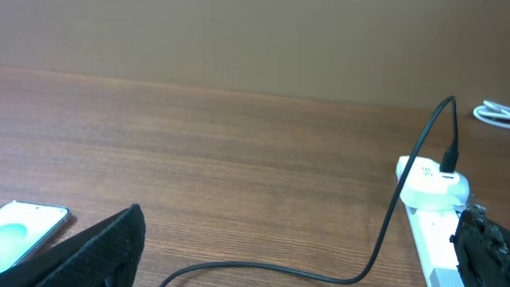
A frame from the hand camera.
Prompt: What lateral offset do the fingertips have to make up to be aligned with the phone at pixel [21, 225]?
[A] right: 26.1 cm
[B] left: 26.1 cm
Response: B

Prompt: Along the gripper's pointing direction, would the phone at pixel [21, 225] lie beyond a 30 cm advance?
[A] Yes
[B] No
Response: B

